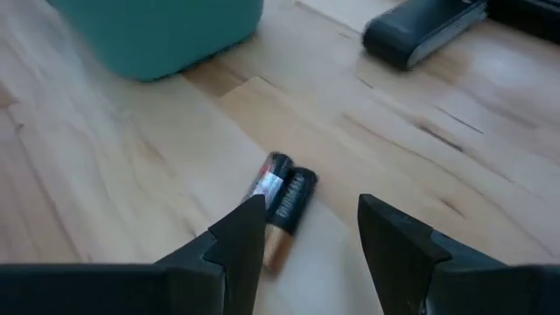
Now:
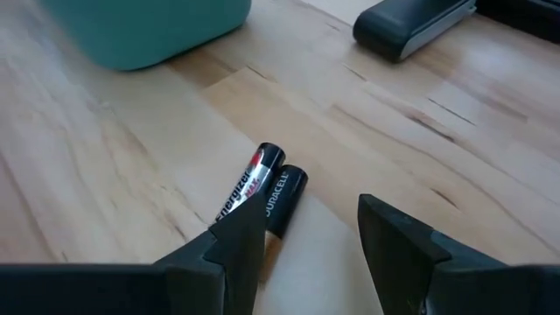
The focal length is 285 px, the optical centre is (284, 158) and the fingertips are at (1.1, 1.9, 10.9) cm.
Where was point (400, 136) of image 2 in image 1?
[407, 145]
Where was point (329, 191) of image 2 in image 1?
[336, 198]
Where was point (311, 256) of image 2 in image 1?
[317, 258]
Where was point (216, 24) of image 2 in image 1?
[228, 36]
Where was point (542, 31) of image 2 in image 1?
[555, 37]
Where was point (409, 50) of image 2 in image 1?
[416, 58]
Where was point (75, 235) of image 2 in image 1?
[98, 237]
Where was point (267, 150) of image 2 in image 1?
[276, 160]
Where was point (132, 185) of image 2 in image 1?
[150, 192]
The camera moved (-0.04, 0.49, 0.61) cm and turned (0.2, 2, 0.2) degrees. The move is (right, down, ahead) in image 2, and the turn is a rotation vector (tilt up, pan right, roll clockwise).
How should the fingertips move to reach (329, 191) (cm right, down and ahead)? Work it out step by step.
Same point in image 1: (336, 198)
Lens distortion: small
Corrected for the turn = (336, 198) rotated by (-0.2, -2, -0.2) degrees = (326, 199)
Shift in y = 199 - 191 = 8 px, too small to triangulate
Estimated depth ≈ 13.8 cm
Right of the camera = (x - centre x) × depth / focal length = (329 - 284) × 13.8 / 285 = 2.2 cm
Down from the camera = (y - centre y) × depth / focal length = (191 - 158) × 13.8 / 285 = 1.6 cm
Offset = (right, down, depth) - fingertips = (2.2, 1.6, 13.8) - (1.1, 1.9, 10.9) = (1.1, -0.3, 2.9) cm
Between the fingers? no
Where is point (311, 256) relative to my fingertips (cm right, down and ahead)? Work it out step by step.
Same point in image 1: (317, 258)
Lens distortion: small
Corrected for the turn = (317, 258) rotated by (-0.2, -2, -0.2) degrees = (307, 259)
Shift in x = 307 - 311 = -4 px, too small to triangulate
Estimated depth ≈ 12.0 cm
Right of the camera = (x - centre x) × depth / focal length = (311 - 284) × 12.0 / 285 = 1.1 cm
Down from the camera = (y - centre y) × depth / focal length = (256 - 158) × 12.0 / 285 = 4.1 cm
Offset = (right, down, depth) - fingertips = (1.1, 4.1, 12.0) - (1.1, 1.9, 10.9) = (0.0, 2.2, 1.1) cm
Between the fingers? no
